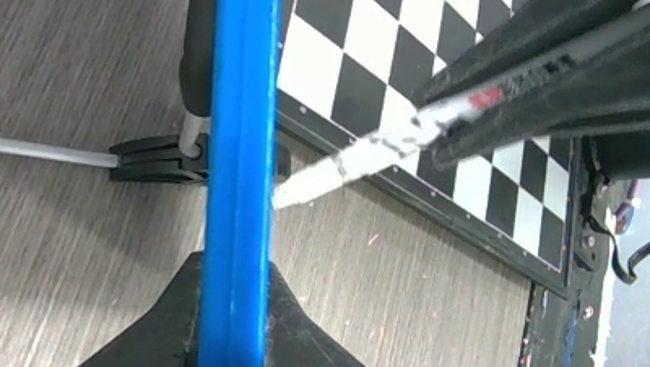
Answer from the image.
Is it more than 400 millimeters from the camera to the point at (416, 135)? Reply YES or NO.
NO
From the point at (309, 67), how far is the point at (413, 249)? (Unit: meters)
0.137 meters
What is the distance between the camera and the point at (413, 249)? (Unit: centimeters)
40.0 centimeters
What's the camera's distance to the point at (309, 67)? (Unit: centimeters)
31.1 centimeters
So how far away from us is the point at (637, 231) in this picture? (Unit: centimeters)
66.1 centimeters
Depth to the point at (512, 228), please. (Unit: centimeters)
44.4 centimeters
